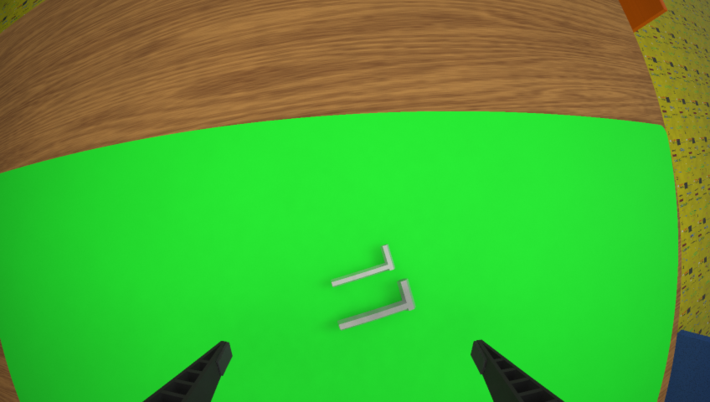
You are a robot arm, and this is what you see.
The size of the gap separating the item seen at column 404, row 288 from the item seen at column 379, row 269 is 0.8 cm.
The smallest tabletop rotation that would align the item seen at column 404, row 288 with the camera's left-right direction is 17°.
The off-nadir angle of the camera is 5°.
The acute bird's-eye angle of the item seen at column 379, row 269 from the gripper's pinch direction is 17°.
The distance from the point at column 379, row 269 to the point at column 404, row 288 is 1.8 cm.
